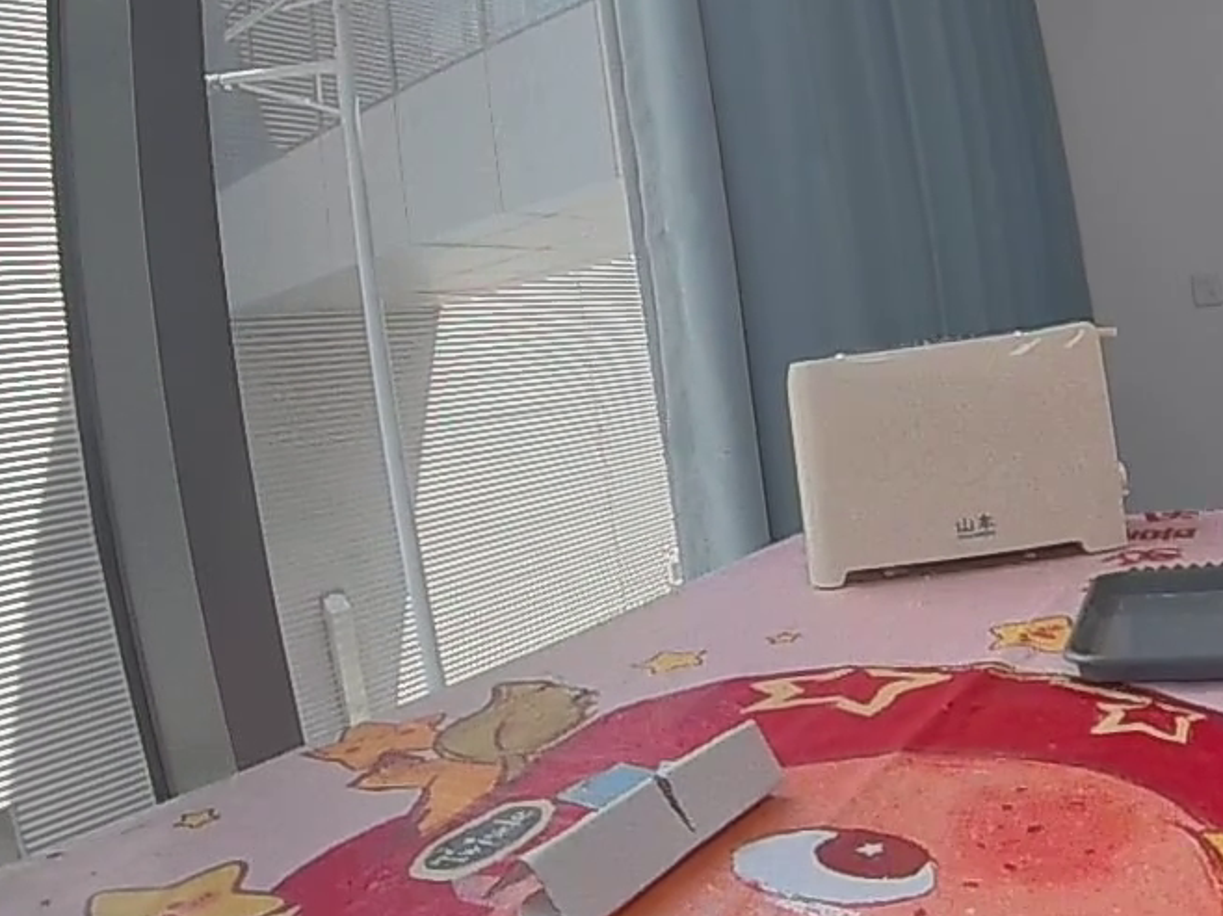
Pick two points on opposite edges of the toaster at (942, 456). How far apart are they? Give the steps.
Real span ≈ 22.0 cm
Endpoints: (799, 476), (1114, 433)
Span in the image = sqrt((1114 - 799)^2 + (476 - 433)^2) = 318 px
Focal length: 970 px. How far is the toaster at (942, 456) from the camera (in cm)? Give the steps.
Distance = focal length * real span / span in the image = 970 * 22.0 / 318 = 67.1 cm
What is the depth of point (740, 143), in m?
1.08
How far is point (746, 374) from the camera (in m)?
1.07
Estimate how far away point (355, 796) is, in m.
0.39
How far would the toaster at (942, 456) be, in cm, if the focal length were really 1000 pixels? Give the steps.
Distance = focal length * real span / span in the image = 1000 * 22.0 / 318 = 69.2 cm
